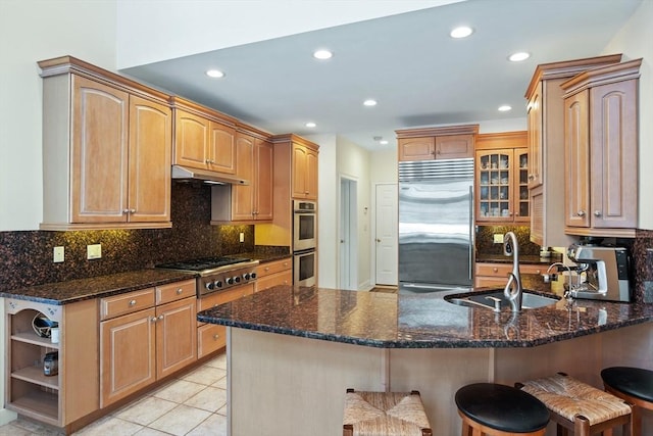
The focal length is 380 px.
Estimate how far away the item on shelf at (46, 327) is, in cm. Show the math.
Edge pixels: (34, 316), (57, 329)
Actual span ≈ 17.6 cm
Span in pixels = sqrt((57 - 34)^2 + (329 - 316)^2) = 26 px
Depth = focal length * actual span / span in pixels = 380 * 17.6 / 26 = 257.2 cm
